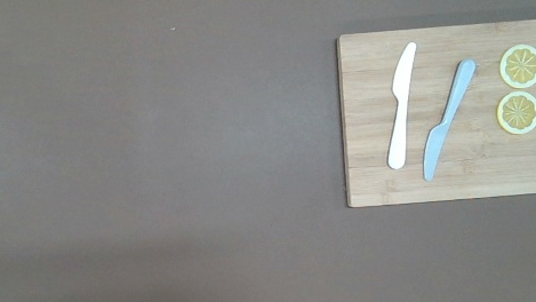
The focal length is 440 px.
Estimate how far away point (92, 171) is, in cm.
63.2
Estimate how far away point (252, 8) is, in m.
0.618
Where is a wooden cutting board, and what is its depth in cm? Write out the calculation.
Location: (486, 161)
Edges: (457, 27), (470, 196)
Apparent size = sqrt((470 - 457)^2 + (196 - 27)^2) = 169 px
Real size ≈ 23.6 cm
Distance = focal length * real size / apparent size = 440 * 23.6 / 169 = 61.4 cm
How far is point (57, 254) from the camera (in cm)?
63.8
